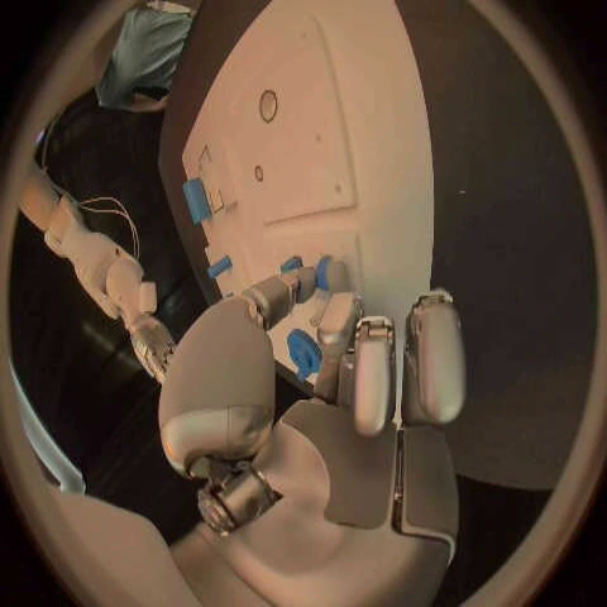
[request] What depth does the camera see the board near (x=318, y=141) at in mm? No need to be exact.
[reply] It's about 99 millimetres away.
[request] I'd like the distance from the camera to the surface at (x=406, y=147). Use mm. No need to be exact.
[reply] Maybe 75 millimetres.
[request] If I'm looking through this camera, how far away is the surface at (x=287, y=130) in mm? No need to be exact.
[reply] About 107 millimetres from the camera.
